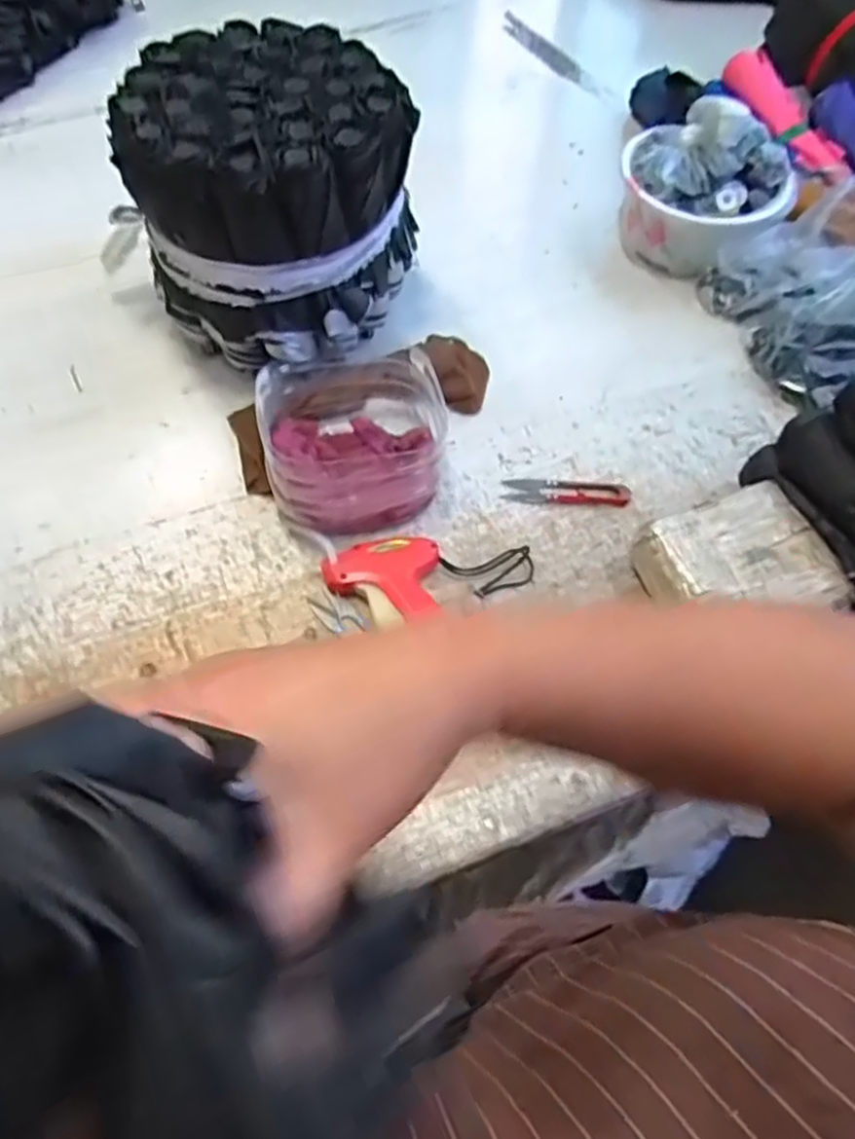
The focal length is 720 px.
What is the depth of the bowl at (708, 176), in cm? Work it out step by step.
Opposite edges: (623, 251), (782, 145)
Physical span ≈ 21.8 cm
Span in the image = sqrt((782 - 623)^2 + (251 - 145)^2) = 191 px
Depth = focal length * physical span / span in the image = 720 * 21.8 / 191 = 82.2 cm
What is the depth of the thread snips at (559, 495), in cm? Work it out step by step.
Opposite edges: (506, 491), (631, 495)
Physical span ≈ 11.7 cm
Span in the image = sqrt((631 - 506)^2 + (495 - 491)^2) = 125 px
Depth = focal length * physical span / span in the image = 720 * 11.7 / 125 = 67.4 cm
